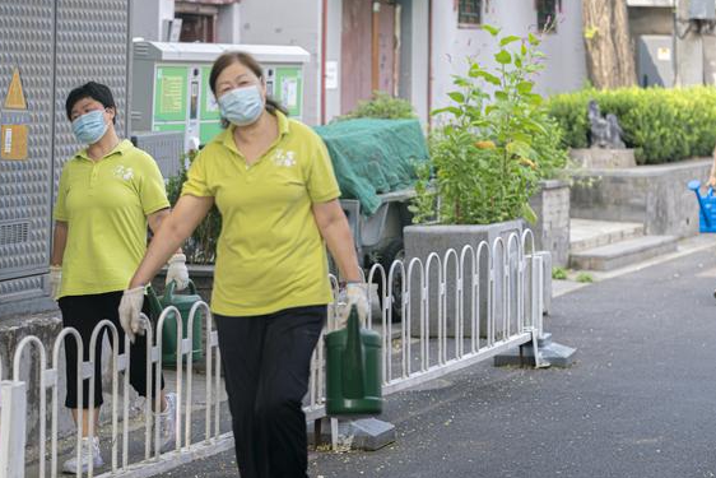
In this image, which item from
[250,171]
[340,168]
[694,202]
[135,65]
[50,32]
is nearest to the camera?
[250,171]

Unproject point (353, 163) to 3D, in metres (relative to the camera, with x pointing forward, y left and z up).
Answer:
(12.08, 0.03, 0.51)

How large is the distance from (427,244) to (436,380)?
63.8 inches

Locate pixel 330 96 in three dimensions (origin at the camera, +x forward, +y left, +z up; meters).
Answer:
(21.37, 0.33, 1.72)

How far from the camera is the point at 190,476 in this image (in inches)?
317

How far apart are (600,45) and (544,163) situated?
1167cm

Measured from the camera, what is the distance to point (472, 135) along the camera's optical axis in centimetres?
1215

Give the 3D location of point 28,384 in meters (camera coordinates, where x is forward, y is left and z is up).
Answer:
(8.56, 1.59, -0.70)

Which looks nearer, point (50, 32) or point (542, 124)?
point (50, 32)

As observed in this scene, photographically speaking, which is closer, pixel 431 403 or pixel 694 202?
pixel 431 403

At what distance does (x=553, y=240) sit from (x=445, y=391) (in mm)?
5959

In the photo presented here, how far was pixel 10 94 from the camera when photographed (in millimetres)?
8875

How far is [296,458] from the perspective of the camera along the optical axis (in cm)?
649

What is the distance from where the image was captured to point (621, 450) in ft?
27.9

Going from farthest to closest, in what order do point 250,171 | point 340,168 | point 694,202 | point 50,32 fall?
point 694,202
point 340,168
point 50,32
point 250,171

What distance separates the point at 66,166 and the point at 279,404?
83.8 inches

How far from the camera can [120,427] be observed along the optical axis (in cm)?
912

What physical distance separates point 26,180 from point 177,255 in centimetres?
134

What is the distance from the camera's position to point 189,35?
64.7 ft

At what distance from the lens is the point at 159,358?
301 inches

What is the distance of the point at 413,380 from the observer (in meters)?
9.54

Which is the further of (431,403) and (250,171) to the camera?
(431,403)

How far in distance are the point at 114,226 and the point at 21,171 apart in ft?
4.43
